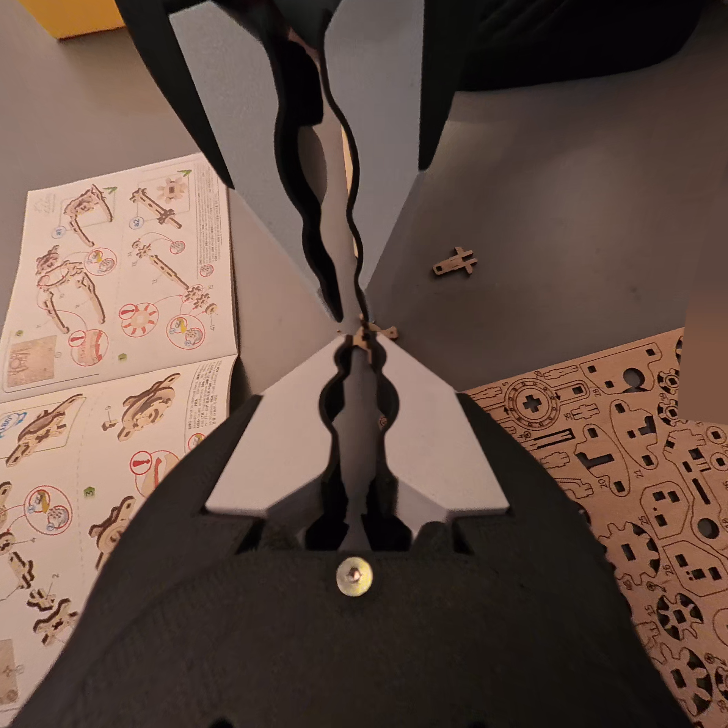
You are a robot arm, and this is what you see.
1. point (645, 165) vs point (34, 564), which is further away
Point (645, 165).
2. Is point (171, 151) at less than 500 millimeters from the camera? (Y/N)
Y.
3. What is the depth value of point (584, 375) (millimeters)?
Around 148 millimeters.
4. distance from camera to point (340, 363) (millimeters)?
Around 115 millimeters.
